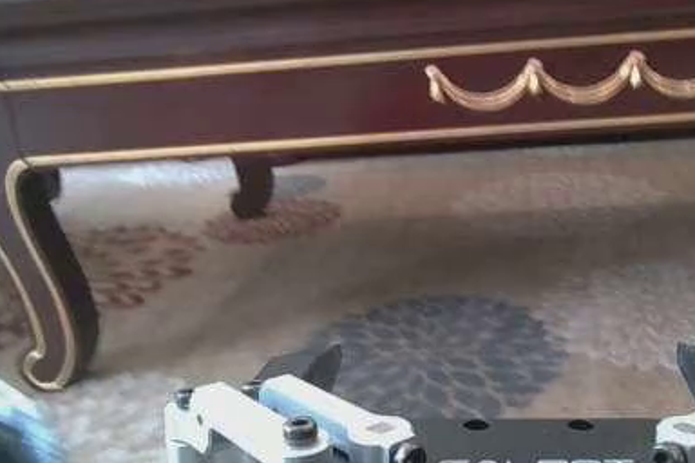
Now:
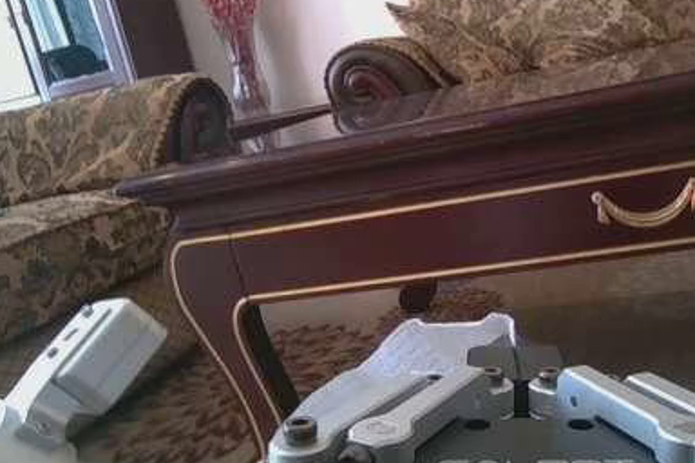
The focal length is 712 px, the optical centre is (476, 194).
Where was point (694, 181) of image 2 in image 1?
[534, 63]
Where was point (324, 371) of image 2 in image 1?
[137, 271]
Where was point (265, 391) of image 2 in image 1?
[47, 276]
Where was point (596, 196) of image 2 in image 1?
[430, 69]
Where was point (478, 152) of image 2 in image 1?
[306, 9]
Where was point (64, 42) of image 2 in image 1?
out of view
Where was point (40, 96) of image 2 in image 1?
out of view
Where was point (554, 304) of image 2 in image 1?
[395, 217]
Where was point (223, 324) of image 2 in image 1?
out of view
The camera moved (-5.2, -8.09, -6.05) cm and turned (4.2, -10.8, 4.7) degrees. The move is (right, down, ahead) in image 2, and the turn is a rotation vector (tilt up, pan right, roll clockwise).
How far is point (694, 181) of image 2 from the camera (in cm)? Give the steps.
Same point in image 1: (534, 63)
Lens distortion: small
Corrected for the turn = (534, 63) rotated by (-4.2, 10.8, -4.7) degrees = (662, 103)
Disparity in y = 103 - 181 = -78 px
Pixels from centre = 103 - 194 = -91 px
Depth = (focal length * move down - pixels from centre * move ahead) / disparity = (712 * (-8.09) - (-91) * (-6.05)) / (-78) = (-5760.08 - 550.55) / (-78) = -6310.63 / (-78) = 80.9 cm
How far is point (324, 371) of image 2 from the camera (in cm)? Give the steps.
Same point in image 1: (137, 271)
Lens distortion: small
Corrected for the turn = (137, 271) rotated by (-4.2, 10.8, -4.7) degrees = (296, 338)
Disparity in y = 338 - 371 = -33 px
Pixels from centre = 338 - 194 = 144 px
Depth = (focal length * move down - pixels from centre * move ahead) / disparity = (712 * (-8.09) - 144 * (-6.05)) / (-33) = (-5760.08 - (-871.2)) / (-33) = -4888.88 / (-33) = 148.1 cm
